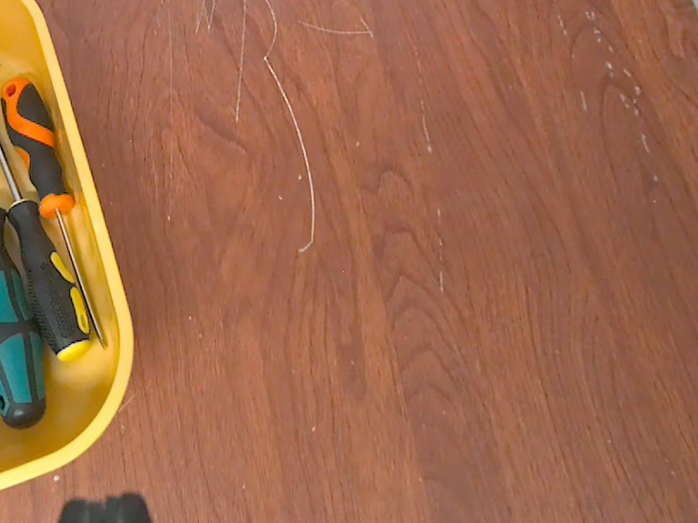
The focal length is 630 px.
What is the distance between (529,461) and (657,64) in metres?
0.240

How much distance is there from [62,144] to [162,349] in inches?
4.67

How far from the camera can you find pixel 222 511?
0.316 m

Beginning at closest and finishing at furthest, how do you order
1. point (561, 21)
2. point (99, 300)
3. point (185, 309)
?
point (99, 300)
point (185, 309)
point (561, 21)

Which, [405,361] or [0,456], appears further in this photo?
[405,361]

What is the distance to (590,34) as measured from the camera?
45.6 centimetres

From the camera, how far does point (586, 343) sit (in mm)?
396

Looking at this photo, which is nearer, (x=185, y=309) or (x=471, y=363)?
(x=185, y=309)

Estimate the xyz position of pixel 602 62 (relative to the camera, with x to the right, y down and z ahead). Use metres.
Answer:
(0.142, -0.115, 0.452)

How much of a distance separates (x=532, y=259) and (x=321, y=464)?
0.516 ft

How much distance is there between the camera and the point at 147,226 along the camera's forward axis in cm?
34.1

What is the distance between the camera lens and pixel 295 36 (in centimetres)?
40.1

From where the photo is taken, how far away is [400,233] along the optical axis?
38.4 cm

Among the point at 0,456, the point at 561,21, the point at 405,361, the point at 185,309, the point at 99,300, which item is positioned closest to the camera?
the point at 0,456

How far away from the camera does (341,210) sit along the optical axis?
14.84 inches

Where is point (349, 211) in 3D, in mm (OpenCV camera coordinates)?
(-2, -27, 378)

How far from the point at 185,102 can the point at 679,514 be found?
0.306 meters

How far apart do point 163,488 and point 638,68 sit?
362 millimetres

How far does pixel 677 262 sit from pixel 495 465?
149mm

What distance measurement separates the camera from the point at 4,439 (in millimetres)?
280

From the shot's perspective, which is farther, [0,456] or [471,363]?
[471,363]

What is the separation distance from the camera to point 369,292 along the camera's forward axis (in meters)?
0.369

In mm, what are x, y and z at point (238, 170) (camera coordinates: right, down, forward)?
(-62, -49, 365)
